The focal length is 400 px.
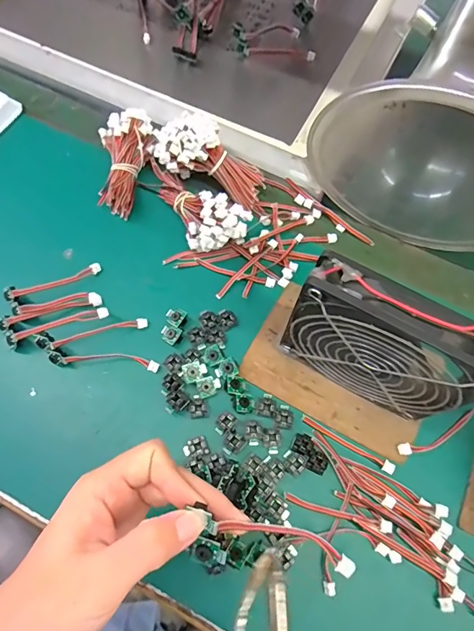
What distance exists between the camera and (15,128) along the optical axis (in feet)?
1.40

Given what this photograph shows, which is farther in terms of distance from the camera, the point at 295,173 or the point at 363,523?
the point at 295,173

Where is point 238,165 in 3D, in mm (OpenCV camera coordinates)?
(2, -135, 375)

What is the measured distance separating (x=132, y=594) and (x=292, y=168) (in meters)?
0.46

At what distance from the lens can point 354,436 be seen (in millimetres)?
311

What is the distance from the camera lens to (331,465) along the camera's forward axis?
0.982ft

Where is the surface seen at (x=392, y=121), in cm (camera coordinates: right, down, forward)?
(12.6, -15.7, 33.9)

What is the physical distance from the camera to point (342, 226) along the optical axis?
1.266 ft

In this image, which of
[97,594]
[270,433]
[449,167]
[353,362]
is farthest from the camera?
[449,167]

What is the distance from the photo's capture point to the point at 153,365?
0.32 metres

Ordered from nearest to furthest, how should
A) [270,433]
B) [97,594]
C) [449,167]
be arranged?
[97,594]
[270,433]
[449,167]

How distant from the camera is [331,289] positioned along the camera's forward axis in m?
0.23

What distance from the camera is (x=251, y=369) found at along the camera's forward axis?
33.0 centimetres

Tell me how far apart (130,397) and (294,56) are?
41.9 centimetres

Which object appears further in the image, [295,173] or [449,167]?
[295,173]

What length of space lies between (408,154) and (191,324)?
0.22 m

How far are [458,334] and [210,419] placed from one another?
0.18m

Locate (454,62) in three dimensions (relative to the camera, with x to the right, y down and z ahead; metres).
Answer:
(0.161, -0.187, 0.311)

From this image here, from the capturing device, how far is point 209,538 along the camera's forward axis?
19.4 cm

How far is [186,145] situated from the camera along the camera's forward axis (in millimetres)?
359

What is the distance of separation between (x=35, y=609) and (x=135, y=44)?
0.55 metres

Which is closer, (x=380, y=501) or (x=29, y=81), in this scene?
(x=380, y=501)
